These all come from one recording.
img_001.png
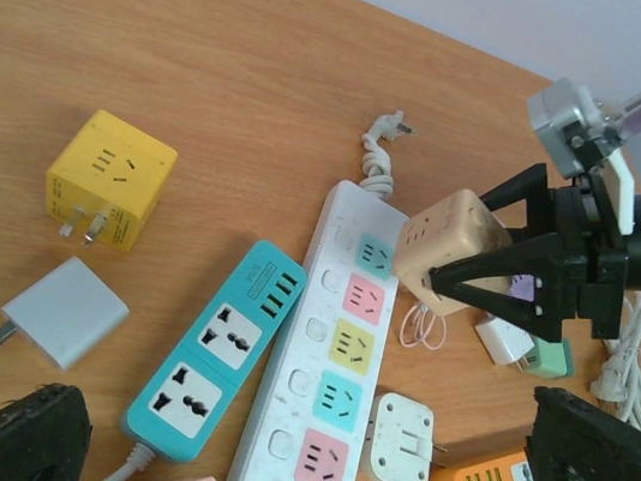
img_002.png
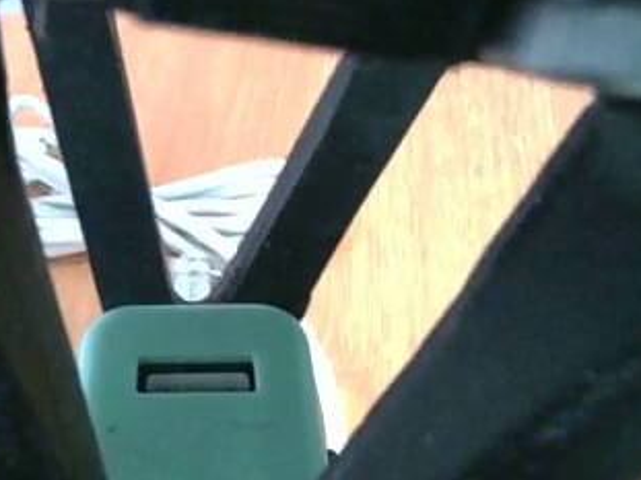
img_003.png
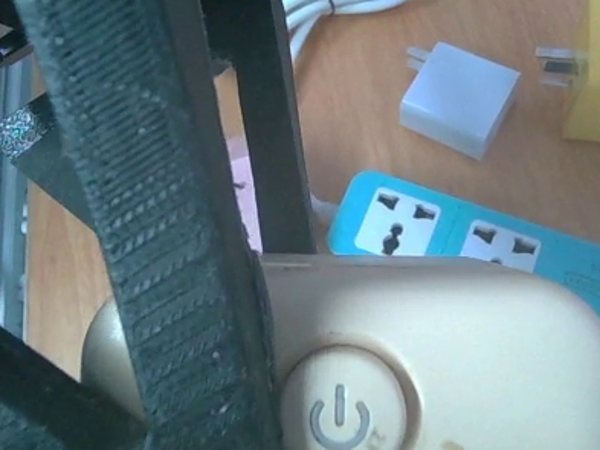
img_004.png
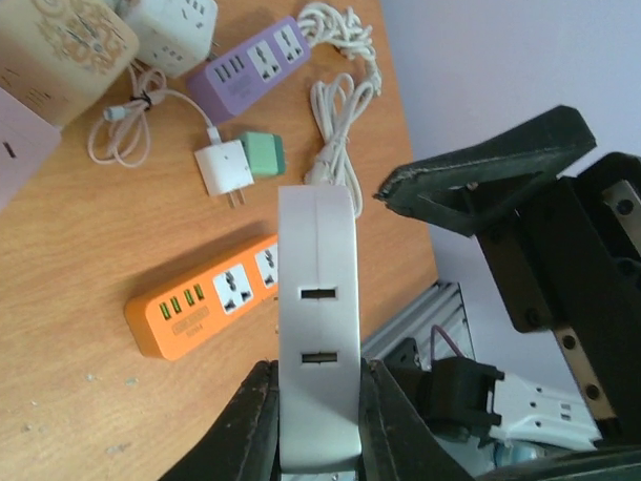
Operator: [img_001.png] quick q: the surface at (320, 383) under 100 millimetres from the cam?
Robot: No.
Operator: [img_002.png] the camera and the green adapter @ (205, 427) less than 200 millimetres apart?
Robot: Yes.
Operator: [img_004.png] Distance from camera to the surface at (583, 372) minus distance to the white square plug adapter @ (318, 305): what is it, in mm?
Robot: 80 millimetres behind.
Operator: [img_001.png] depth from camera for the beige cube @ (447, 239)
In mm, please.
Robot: I'd estimate 290 millimetres.
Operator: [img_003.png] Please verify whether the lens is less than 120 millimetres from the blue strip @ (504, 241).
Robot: No.
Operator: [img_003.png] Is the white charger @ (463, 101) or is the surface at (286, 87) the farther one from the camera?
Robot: The white charger @ (463, 101) is deeper.
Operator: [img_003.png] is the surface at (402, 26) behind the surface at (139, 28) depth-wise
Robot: Yes.
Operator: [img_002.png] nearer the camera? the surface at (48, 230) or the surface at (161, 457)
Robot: The surface at (161, 457), I think.
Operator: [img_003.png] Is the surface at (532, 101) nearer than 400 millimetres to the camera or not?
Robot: Yes.
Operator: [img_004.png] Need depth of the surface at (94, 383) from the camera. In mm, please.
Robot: Approximately 283 millimetres.
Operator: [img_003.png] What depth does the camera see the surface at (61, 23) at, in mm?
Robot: Approximately 45 millimetres.
